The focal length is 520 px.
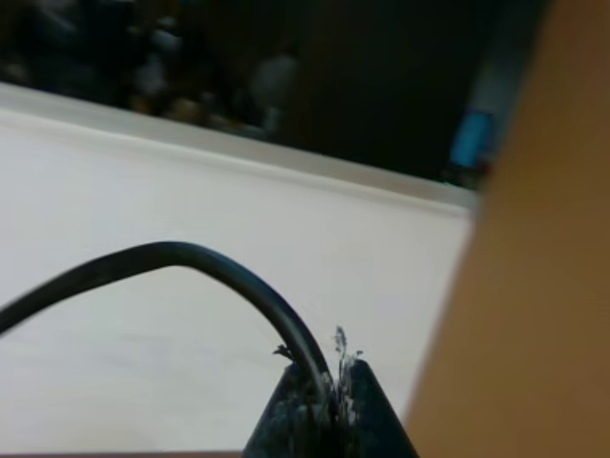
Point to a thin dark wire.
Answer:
[130, 268]

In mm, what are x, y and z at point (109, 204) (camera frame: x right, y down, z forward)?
(-186, -24, 500)

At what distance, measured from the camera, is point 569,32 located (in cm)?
53.8

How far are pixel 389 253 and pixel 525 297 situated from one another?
6.24 inches

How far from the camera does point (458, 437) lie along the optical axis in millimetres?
621

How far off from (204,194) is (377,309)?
0.264 metres

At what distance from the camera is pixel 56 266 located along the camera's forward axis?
1.664ft

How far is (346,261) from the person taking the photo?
0.606m

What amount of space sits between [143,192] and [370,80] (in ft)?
1.064

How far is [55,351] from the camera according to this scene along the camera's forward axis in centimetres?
53.9

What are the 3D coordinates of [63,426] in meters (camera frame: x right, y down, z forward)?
(-0.264, 0.216, 0.574)

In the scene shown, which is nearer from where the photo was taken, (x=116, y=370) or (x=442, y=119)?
(x=116, y=370)

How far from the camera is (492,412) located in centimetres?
57.6

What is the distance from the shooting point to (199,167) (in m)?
0.513

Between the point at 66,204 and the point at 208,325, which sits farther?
the point at 208,325

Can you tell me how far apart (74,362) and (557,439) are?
1.613ft

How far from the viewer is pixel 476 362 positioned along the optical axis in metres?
0.609

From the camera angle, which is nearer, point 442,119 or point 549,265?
point 549,265
